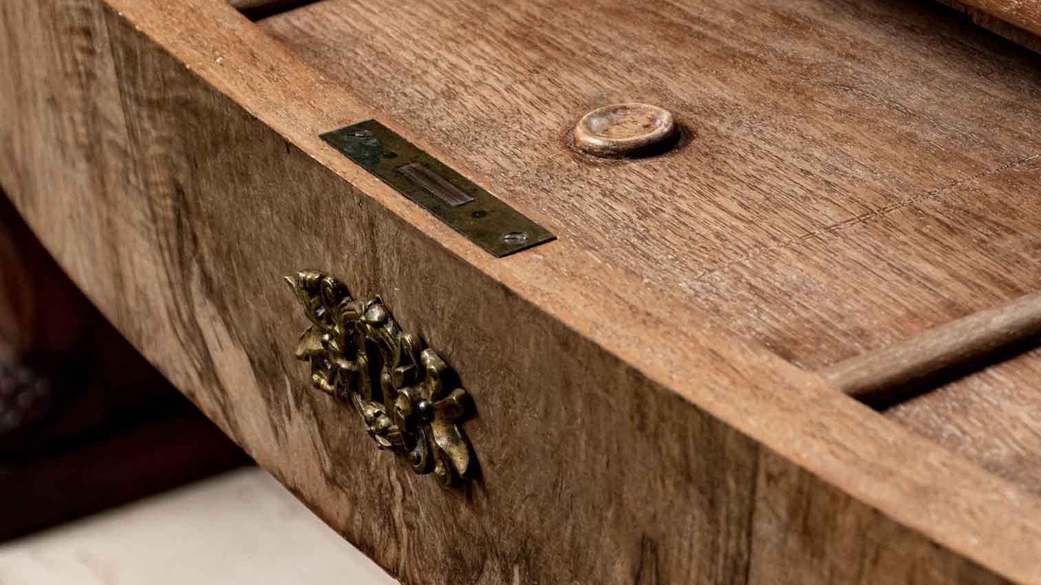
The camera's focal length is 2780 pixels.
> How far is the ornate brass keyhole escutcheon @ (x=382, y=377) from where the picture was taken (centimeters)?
70.3 centimeters.
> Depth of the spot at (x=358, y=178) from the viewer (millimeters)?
674 millimeters.
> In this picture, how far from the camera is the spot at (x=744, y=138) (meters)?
0.719 meters.
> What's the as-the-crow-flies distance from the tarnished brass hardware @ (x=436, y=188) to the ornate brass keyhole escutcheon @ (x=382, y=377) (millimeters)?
57 millimeters.
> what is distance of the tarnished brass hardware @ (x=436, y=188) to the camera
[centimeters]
67.5 centimeters.
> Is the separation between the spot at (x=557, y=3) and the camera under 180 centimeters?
Yes.
